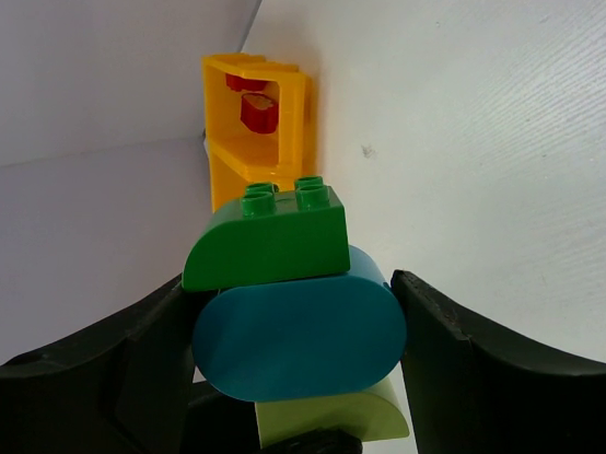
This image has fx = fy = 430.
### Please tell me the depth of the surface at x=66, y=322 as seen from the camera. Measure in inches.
about 29.3 in

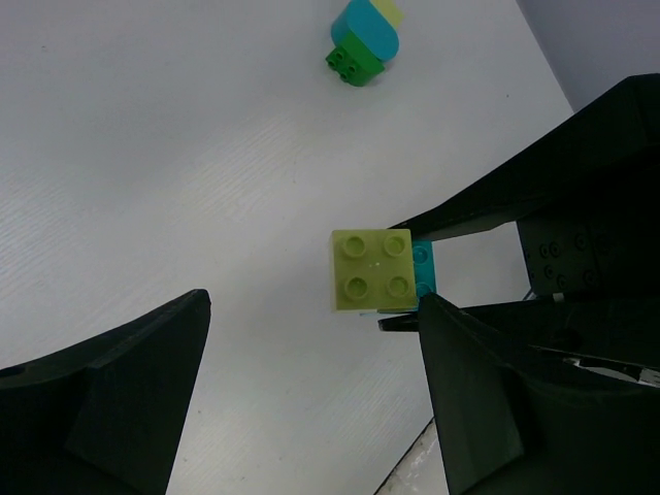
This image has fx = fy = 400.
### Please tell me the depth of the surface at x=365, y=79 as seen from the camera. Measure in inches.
about 15.2 in

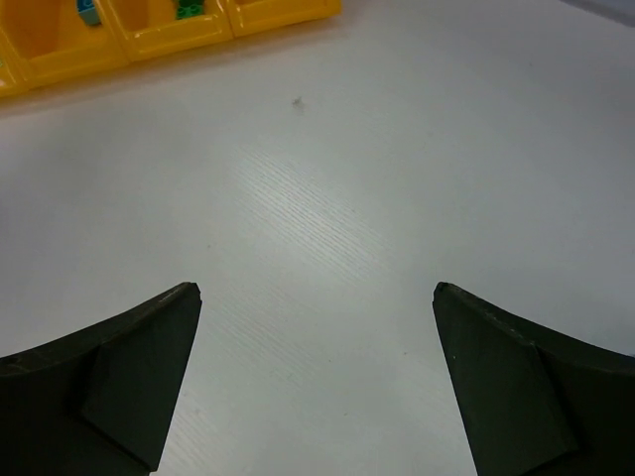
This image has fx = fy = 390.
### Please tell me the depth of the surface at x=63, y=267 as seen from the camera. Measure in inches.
about 15.3 in

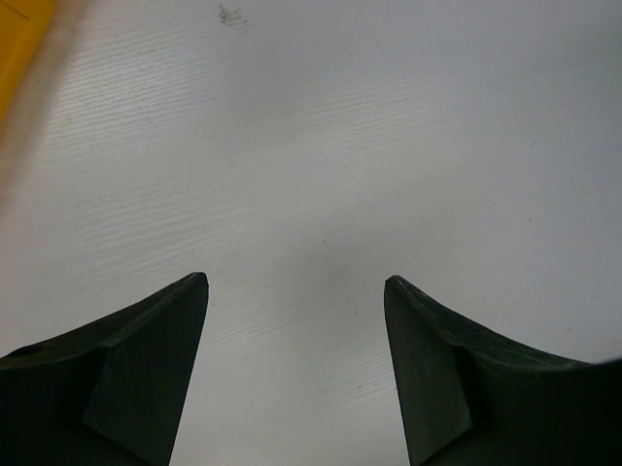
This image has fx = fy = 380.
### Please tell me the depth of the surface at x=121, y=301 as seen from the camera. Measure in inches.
about 11.1 in

